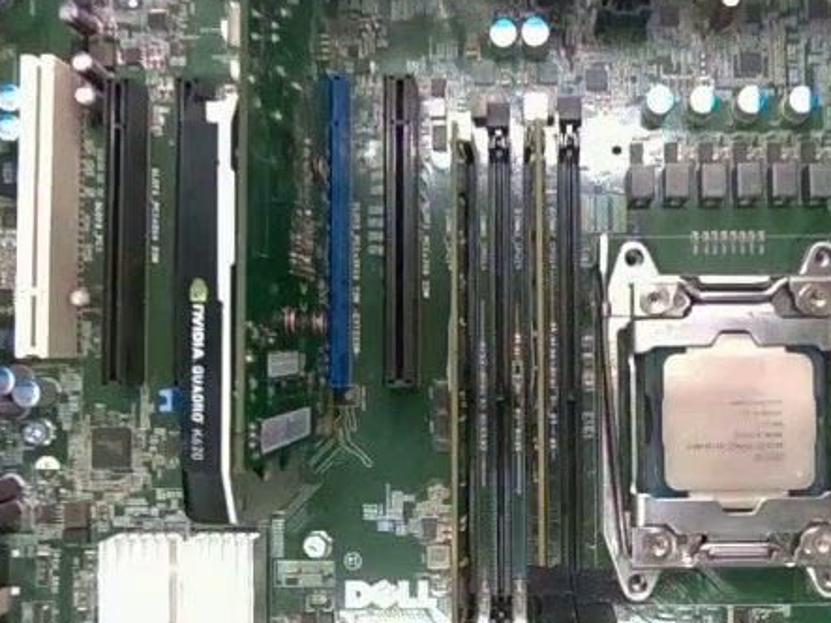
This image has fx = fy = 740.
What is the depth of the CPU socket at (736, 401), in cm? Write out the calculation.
Real size ~ 8.3 cm
Edges: (735, 277), (738, 566)
Size in the image = sqrt((738 - 735)**2 + (566 - 277)**2) = 289 px
Distance from the camera = focal length * real size / size in the image = 740 * 8.3 / 289 = 21.3 cm
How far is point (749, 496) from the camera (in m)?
0.209
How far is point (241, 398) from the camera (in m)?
0.148
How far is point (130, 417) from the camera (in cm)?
21.8
